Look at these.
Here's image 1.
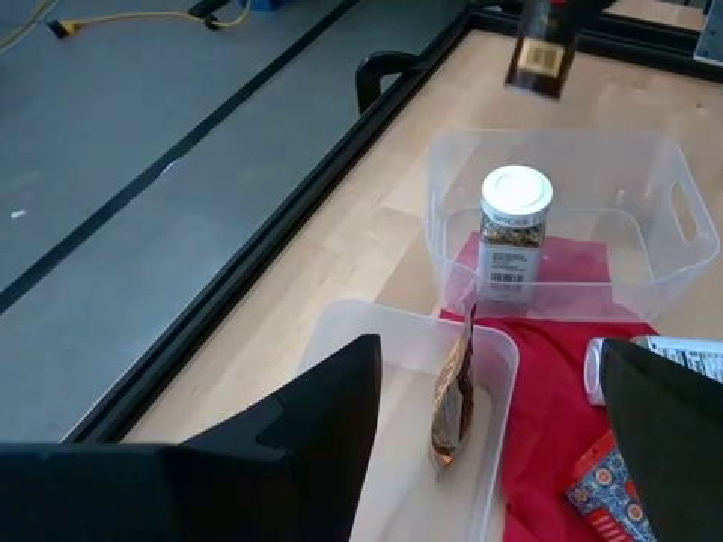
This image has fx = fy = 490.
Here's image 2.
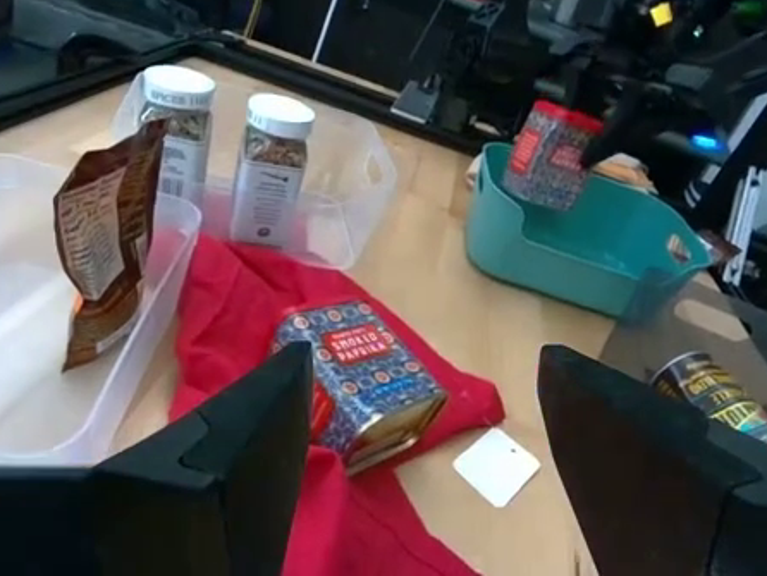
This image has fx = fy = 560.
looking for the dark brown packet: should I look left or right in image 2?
left
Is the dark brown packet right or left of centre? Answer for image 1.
right
